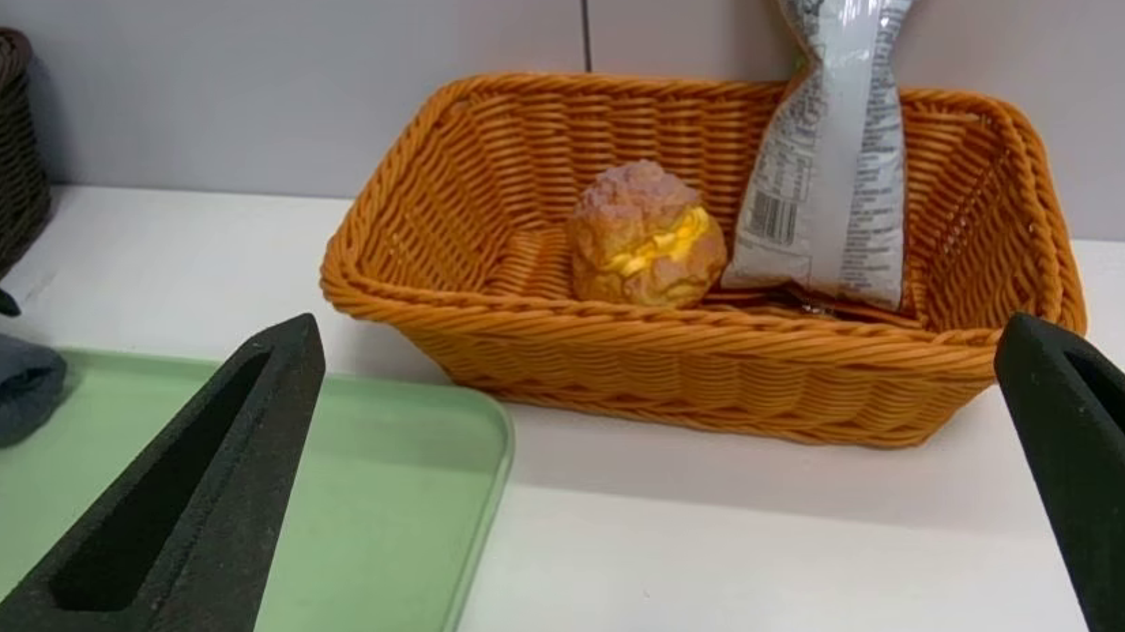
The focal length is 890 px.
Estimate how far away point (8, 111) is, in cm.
50.3
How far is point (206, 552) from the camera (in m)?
0.081
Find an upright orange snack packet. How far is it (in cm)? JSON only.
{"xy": [834, 172], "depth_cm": 38.0}
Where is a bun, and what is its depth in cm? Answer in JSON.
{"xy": [647, 254], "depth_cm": 41.5}
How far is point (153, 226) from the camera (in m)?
0.557
